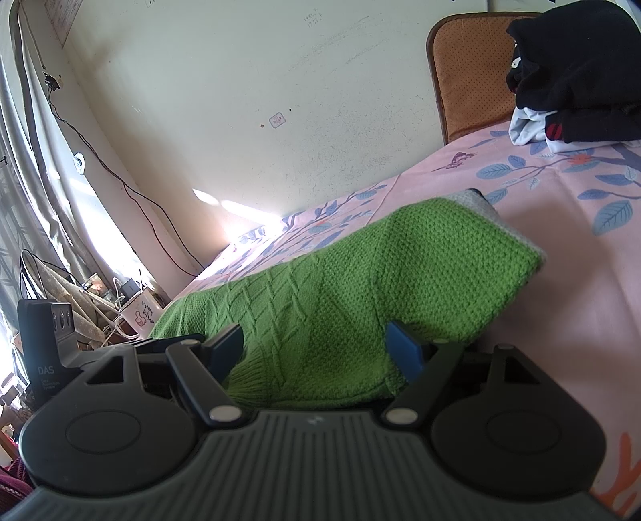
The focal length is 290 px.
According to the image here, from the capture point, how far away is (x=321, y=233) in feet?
1.599

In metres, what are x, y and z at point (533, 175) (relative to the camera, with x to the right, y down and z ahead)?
(0.215, -0.085, 0.234)

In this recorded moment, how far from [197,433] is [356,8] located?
0.577 meters

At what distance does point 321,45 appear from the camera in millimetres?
442

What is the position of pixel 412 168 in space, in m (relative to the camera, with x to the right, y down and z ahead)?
(0.171, -0.165, 0.500)

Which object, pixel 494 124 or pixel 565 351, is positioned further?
pixel 494 124

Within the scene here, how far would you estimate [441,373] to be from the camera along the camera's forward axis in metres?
0.072

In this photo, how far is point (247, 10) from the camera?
43.2cm

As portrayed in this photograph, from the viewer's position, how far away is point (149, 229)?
0.856 meters

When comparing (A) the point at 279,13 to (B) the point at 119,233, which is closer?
(A) the point at 279,13

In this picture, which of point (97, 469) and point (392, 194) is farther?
point (392, 194)

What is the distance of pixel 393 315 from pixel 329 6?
528 mm

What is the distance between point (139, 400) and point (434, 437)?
6.7 cm

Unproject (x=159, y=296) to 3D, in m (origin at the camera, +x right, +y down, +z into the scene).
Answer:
(-0.496, 0.109, 0.872)

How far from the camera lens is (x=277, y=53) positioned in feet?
1.566

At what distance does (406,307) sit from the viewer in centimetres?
15.7

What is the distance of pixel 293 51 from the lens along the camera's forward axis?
466 millimetres

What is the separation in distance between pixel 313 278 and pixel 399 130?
0.389 meters

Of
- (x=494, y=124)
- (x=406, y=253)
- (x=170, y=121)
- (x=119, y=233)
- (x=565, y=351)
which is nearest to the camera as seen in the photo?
(x=565, y=351)

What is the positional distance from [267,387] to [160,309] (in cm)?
52.5

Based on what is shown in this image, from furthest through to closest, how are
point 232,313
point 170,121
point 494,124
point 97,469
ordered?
point 170,121, point 494,124, point 232,313, point 97,469

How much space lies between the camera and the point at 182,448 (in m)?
0.047

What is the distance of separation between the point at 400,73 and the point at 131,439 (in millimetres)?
552
